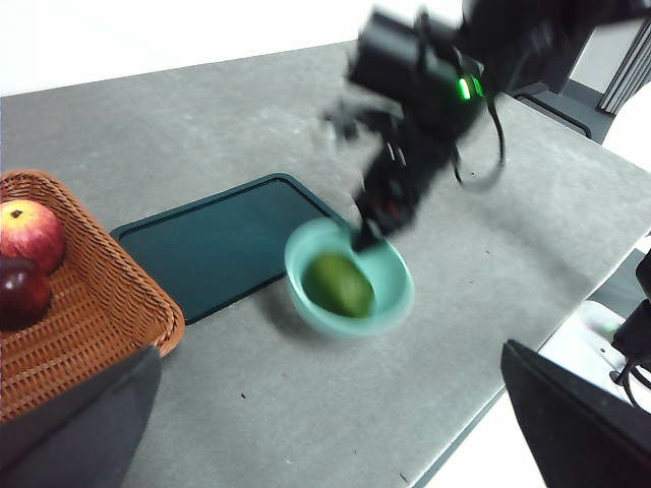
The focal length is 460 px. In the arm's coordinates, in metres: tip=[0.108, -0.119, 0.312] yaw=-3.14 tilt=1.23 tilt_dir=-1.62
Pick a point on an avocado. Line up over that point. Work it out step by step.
Avocado: at (339, 286)
Going straight down, the gripper lands: below the picture
Gap right in the picture ≈ 0.037 m
Gap up in the picture ≈ 0.248 m
Picture right, in the arm's axes = (cos(yaw), sin(yaw)) = (cos(-3.14), sin(-3.14)) = (-1.000, -0.002)
Picture up, in the arm's axes = (-sin(yaw), cos(yaw)) = (0.002, -1.000)
Move = gap right × picture right + gap up × picture up = 0.037 × (-1.000, -0.002) + 0.248 × (0.002, -1.000) = (-0.037, -0.248) m
New position = tip + move = (0.108, -0.119) + (-0.037, -0.248) = (0.071, -0.367) m
Distance to move = √((-0.037)² + (-0.248)²) = 0.251 m
Lined up to begin with (within 0.02 m)? 0.251 ≥ 0.02, so no
